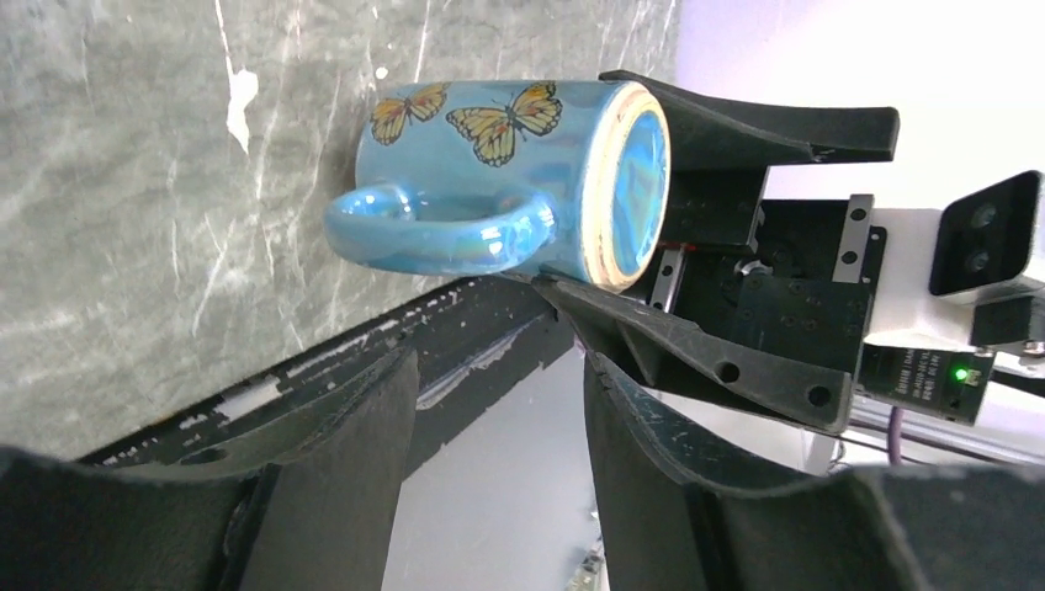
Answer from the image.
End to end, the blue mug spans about 133 millimeters.
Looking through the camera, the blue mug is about 189 millimeters away.
